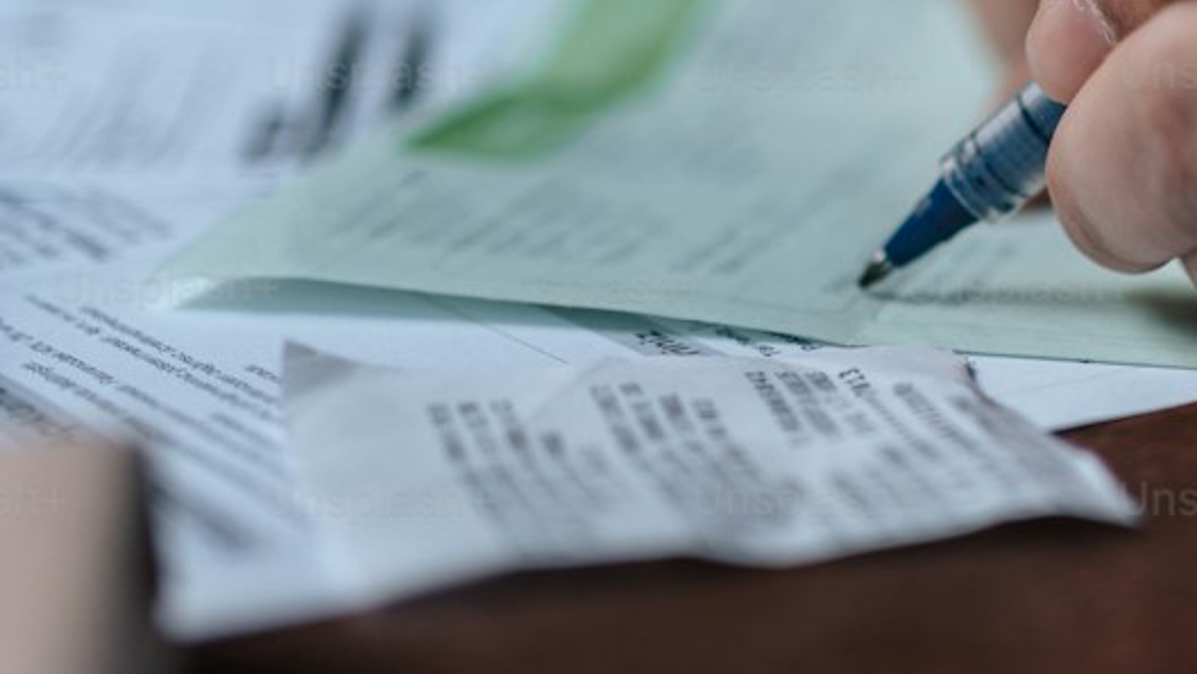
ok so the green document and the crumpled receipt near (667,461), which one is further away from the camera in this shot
the green document
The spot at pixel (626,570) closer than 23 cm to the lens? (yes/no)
no
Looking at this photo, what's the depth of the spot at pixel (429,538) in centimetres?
35.6 cm
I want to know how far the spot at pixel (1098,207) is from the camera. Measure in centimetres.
40.4 cm
